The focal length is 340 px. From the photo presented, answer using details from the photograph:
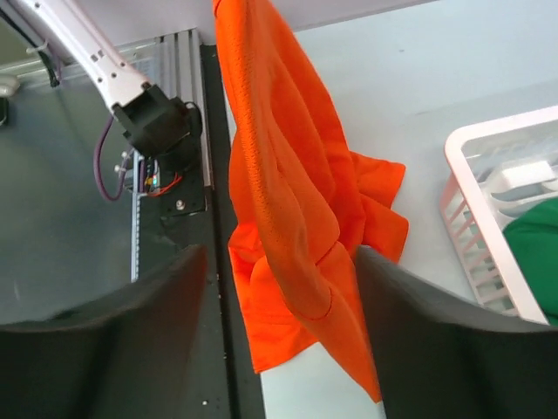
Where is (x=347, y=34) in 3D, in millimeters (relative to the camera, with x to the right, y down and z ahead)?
(121, -333, 636)

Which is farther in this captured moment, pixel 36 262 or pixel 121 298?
pixel 36 262

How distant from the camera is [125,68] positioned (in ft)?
1.401

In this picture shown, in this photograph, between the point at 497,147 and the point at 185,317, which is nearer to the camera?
the point at 185,317

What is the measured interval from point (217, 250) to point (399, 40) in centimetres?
49.3

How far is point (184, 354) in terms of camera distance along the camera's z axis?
11.5cm

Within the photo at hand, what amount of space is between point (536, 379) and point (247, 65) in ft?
0.372

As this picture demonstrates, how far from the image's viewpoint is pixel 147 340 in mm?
85

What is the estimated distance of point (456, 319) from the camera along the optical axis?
69 millimetres

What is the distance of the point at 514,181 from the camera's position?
0.423m

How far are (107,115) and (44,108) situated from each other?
0.145 meters

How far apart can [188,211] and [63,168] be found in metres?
0.264

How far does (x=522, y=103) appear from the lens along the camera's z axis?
1.741 ft

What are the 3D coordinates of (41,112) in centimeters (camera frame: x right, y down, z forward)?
(-46.8, -19.3, 65.3)

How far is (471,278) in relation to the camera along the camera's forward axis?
416mm

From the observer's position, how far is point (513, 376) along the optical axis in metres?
0.052

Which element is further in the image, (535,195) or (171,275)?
(535,195)
